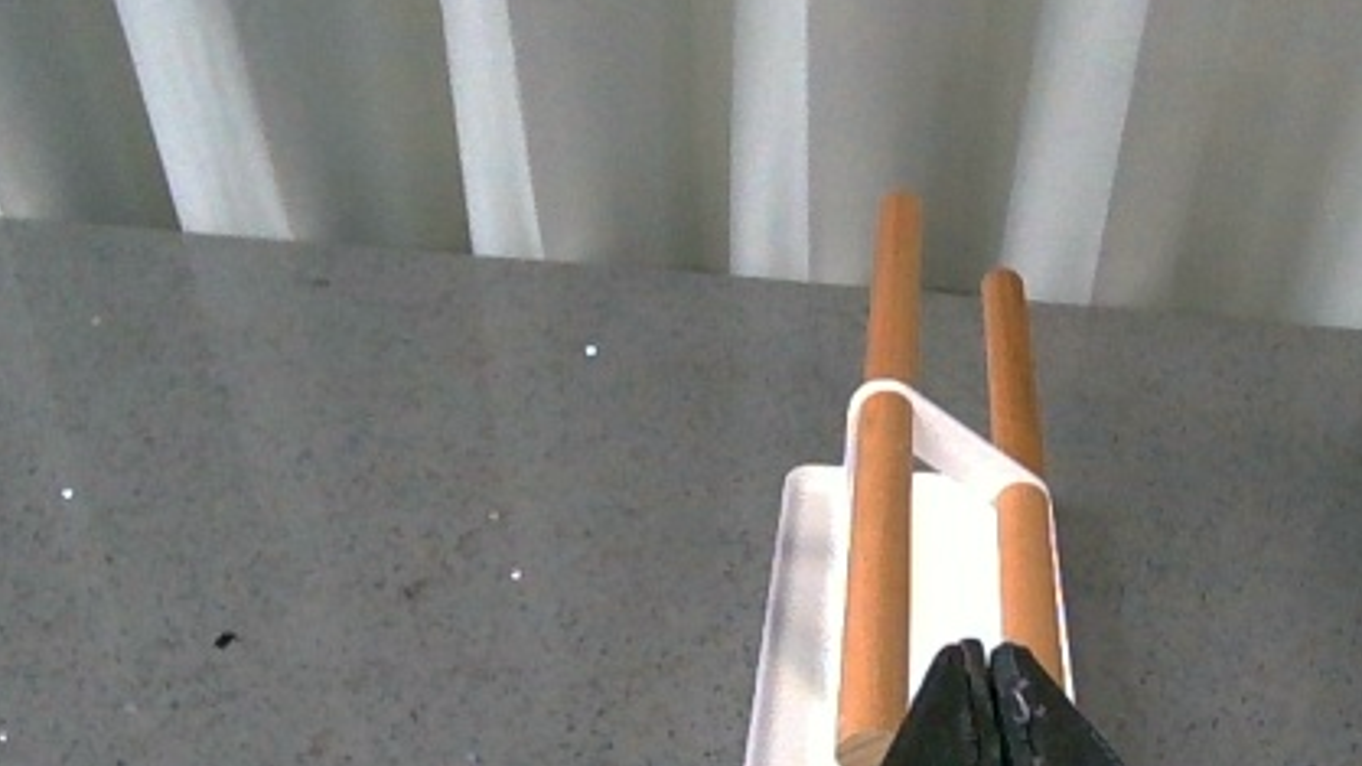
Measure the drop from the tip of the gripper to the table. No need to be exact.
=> About 257mm.
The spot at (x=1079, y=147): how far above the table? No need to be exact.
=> About 93mm.
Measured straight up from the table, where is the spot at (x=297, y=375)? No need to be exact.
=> About 0mm.
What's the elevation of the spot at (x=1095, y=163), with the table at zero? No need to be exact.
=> About 87mm.
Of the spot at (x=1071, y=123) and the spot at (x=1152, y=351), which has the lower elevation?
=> The spot at (x=1152, y=351).
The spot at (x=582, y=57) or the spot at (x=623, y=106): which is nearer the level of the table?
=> The spot at (x=623, y=106).
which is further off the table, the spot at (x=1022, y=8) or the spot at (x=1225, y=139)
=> The spot at (x=1022, y=8).
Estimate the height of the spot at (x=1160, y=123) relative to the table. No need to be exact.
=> About 109mm.
